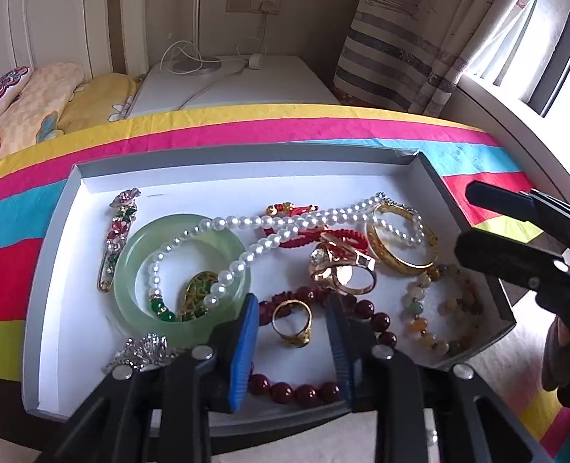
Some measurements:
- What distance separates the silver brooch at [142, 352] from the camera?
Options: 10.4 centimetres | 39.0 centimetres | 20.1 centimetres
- 10.4 centimetres
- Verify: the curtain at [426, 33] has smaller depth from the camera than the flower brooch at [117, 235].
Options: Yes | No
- No
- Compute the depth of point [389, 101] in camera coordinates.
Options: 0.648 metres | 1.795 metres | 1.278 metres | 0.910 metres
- 0.648 metres
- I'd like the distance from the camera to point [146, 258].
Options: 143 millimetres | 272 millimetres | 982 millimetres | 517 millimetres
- 143 millimetres
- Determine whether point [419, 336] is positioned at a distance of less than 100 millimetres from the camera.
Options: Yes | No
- No
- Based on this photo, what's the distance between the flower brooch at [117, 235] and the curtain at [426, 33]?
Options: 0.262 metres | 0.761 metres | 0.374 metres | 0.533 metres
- 0.761 metres
